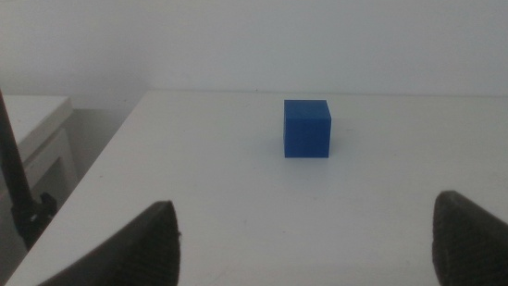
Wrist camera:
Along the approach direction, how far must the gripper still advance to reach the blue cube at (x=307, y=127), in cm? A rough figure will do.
roughly 34 centimeters
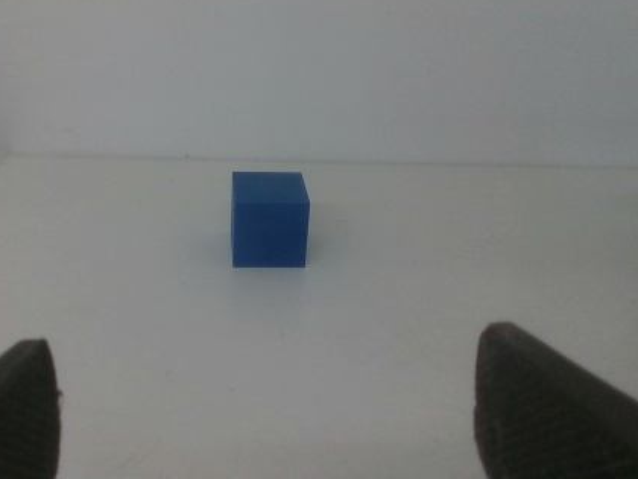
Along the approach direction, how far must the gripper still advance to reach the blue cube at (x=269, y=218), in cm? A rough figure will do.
roughly 33 centimeters
